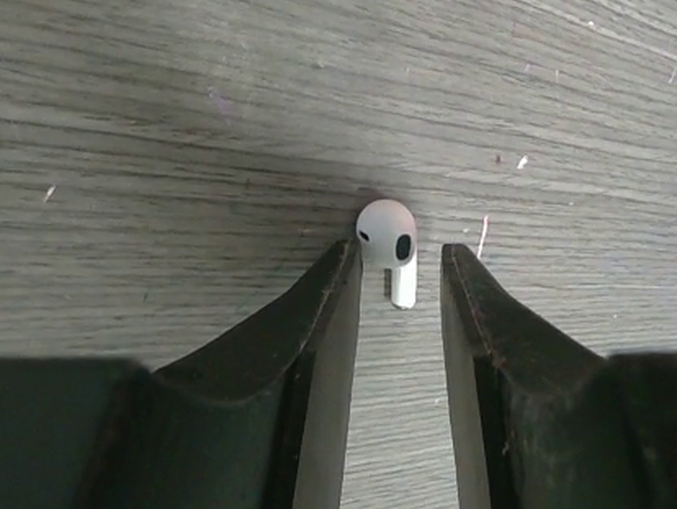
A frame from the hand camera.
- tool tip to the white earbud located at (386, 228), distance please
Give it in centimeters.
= 0.7
